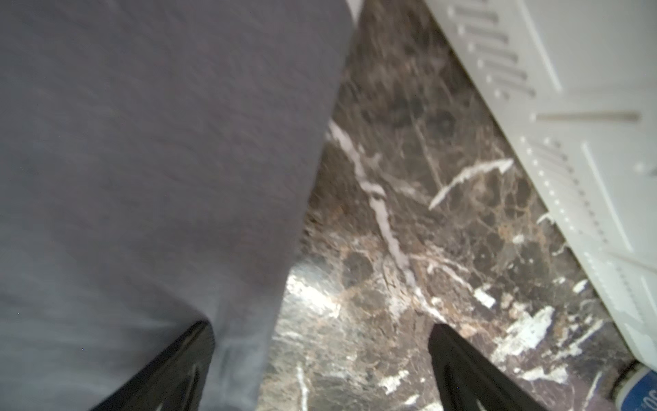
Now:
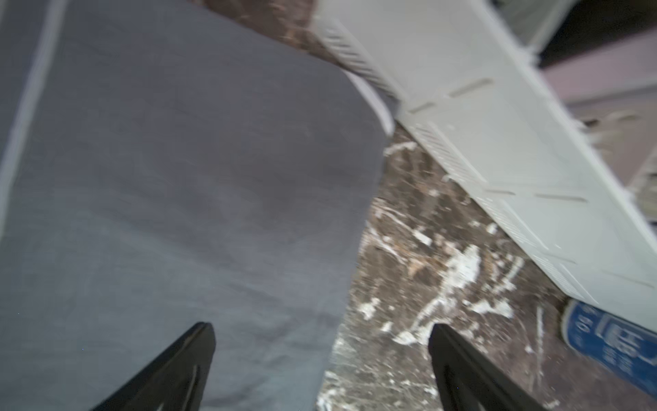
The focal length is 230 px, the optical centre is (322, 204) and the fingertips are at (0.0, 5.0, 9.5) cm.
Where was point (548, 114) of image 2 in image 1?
out of view
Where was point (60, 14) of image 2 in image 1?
out of view
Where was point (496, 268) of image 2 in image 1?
[566, 332]
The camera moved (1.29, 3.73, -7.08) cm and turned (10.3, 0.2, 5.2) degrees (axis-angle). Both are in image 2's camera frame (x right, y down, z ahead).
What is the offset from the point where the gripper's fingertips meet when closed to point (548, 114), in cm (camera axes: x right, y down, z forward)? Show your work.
Match in image 1: out of view, so can't triangulate
Estimated depth ≈ 9.6 cm
Right of the camera ≈ 9.5 cm
Down from the camera ≈ -3.5 cm
From the fingertips = (right, down, depth) − fingertips = (9.5, -3.5, 9.6) − (0.0, 5.0, 9.5) = (9.5, -8.5, 0.1) cm
Between the fingers? no
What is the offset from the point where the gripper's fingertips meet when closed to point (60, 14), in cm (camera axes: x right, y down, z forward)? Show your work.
Match in image 1: out of view, so can't triangulate
Estimated depth ≈ 12.0 cm
Right of the camera ≈ -13.7 cm
Down from the camera ≈ -9.3 cm
From the fingertips = (right, down, depth) − fingertips = (-13.7, -9.3, 12.0) − (0.0, 5.0, 9.5) = (-13.7, -14.3, 2.5) cm
Between the fingers? no
